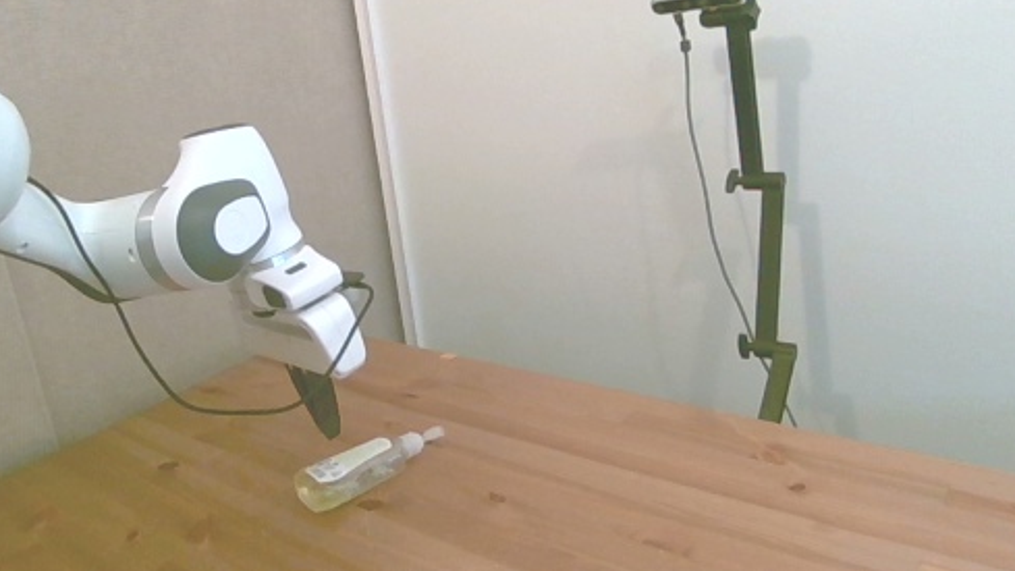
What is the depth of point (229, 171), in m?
0.75
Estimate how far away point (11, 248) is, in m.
0.67
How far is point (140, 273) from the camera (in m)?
0.72
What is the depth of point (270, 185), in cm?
79.0
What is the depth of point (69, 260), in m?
0.72
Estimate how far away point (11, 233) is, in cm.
65.9
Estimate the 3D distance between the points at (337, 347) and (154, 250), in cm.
18.9
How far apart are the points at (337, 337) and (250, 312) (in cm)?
15.0
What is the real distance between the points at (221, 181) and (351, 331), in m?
0.19
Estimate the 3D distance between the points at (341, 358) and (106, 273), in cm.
22.3
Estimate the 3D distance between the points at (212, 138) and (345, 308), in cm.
20.0
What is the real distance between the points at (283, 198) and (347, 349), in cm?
16.0
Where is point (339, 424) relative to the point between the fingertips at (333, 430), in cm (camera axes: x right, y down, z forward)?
0.7, -0.8, -0.4
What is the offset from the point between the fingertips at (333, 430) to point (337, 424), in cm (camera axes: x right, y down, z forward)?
0.5, -0.8, -0.6
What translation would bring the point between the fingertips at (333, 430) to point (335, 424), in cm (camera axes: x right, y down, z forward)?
0.3, -0.9, -0.8
